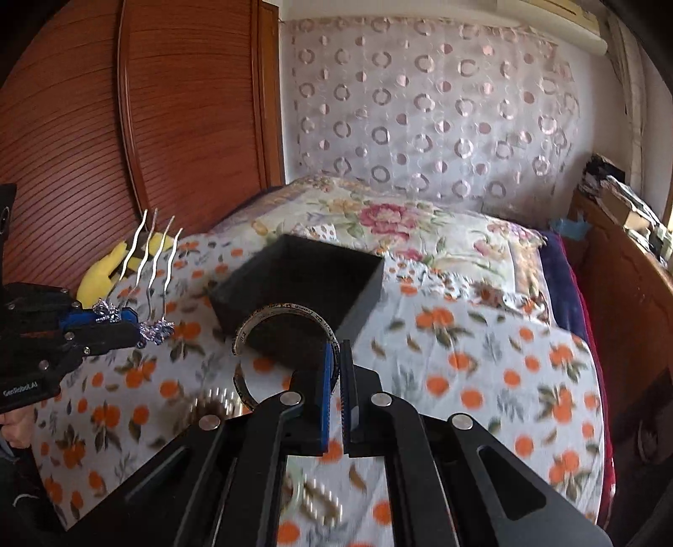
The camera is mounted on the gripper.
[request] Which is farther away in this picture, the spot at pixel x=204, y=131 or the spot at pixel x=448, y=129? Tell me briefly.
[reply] I'd go with the spot at pixel x=448, y=129.
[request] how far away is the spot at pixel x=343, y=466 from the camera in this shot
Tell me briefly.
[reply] Estimated at 15.5 cm.
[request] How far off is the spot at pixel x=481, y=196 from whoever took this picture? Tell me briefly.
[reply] Estimated at 169.9 cm.
